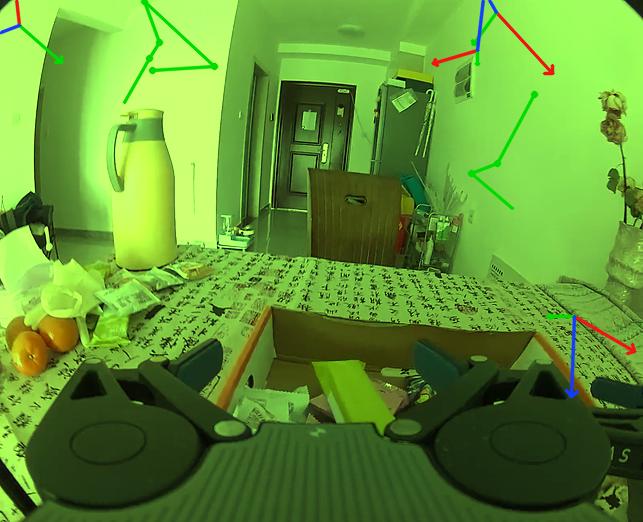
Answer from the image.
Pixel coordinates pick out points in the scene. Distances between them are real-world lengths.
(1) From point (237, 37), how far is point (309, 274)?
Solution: about 110.6 inches
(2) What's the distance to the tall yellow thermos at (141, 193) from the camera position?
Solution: about 18.4 inches
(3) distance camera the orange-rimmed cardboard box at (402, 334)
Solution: about 12.0 inches
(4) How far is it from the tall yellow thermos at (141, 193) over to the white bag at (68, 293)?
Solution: about 9.7 inches
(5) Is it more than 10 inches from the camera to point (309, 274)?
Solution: yep
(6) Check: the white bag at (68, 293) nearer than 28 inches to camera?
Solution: yep
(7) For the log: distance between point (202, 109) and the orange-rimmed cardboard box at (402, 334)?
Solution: about 107.3 inches
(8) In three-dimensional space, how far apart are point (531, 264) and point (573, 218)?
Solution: about 13.0 inches
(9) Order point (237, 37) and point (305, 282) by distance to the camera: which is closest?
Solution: point (305, 282)
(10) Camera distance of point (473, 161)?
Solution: about 69.6 inches
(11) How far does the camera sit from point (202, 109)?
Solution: about 89.8 inches
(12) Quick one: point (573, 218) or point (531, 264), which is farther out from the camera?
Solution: point (531, 264)
